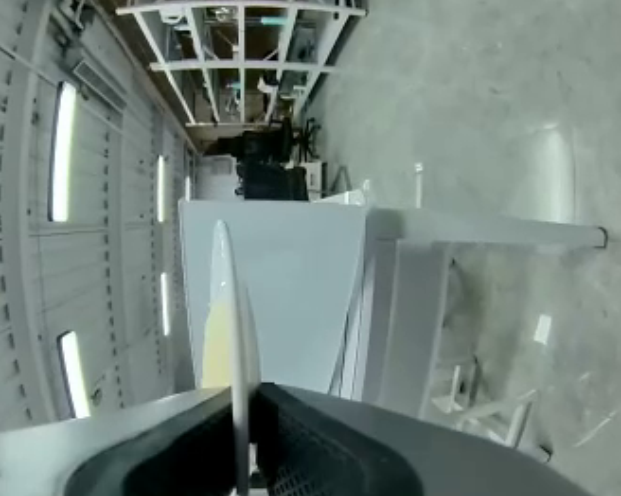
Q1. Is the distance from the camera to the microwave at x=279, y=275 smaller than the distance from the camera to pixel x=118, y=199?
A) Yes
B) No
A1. A

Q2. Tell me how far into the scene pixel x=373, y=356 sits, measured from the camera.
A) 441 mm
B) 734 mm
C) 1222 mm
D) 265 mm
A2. A

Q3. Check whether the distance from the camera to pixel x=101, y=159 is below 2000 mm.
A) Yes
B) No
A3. B

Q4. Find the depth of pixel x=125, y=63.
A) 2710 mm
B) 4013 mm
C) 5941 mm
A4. A

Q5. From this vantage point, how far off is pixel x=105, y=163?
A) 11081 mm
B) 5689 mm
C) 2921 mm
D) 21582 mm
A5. C

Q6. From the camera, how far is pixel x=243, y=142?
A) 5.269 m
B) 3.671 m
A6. B

